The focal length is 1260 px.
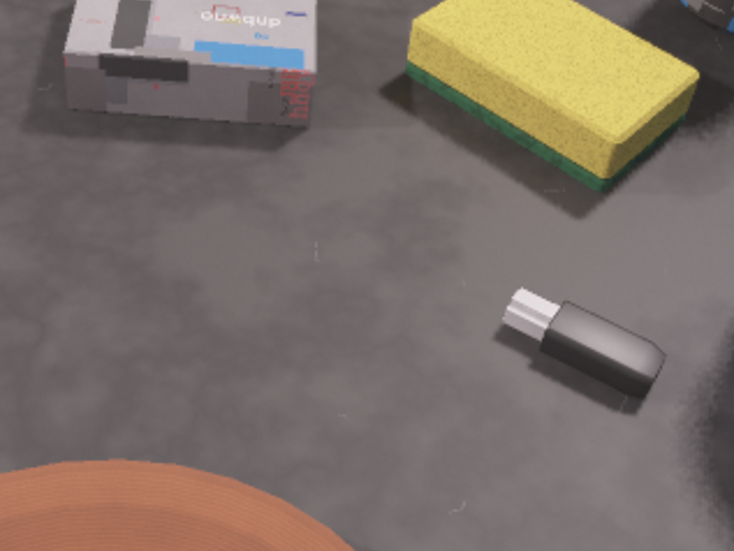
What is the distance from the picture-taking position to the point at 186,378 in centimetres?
39.0

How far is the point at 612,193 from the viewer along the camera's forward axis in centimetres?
47.0

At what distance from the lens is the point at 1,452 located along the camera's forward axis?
1.198 feet

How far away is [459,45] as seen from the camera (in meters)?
0.478

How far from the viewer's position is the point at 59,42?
19.47 inches

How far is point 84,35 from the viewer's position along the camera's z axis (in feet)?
1.495

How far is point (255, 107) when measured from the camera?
468mm
